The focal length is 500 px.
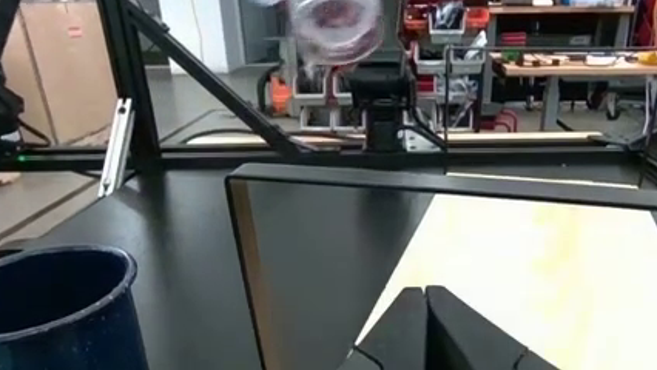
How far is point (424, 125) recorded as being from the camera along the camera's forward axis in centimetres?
75.0

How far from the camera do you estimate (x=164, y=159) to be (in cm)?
77.8

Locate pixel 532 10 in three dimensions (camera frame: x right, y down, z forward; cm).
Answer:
(119.5, -102.1, 288.0)

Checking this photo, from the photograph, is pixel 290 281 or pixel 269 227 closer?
pixel 290 281

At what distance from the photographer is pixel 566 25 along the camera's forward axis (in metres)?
3.07

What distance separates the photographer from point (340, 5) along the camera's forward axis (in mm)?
380

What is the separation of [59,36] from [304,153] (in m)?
3.13

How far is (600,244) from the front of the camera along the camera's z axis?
416 millimetres

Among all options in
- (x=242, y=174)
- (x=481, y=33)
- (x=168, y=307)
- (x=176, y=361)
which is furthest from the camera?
(x=481, y=33)

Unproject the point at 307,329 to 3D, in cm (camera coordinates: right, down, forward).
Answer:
(-1.6, 11.3, 38.8)

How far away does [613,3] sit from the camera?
297.3 cm

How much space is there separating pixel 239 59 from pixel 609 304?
4746 mm

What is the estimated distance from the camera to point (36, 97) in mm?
3175

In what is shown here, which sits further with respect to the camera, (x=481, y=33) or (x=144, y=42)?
(x=481, y=33)

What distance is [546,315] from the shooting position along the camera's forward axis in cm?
32.7

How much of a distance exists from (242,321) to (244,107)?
414 mm

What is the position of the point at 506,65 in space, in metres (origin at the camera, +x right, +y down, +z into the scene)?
(0.718, -0.479, 1.981)

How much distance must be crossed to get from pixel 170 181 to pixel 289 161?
0.17 m

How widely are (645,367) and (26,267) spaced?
378mm

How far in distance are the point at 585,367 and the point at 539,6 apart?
10.104 ft

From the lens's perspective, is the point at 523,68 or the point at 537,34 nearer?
the point at 523,68

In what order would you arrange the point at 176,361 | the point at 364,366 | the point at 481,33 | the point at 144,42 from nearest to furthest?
1. the point at 364,366
2. the point at 176,361
3. the point at 144,42
4. the point at 481,33

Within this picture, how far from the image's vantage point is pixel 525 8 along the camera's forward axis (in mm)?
2883
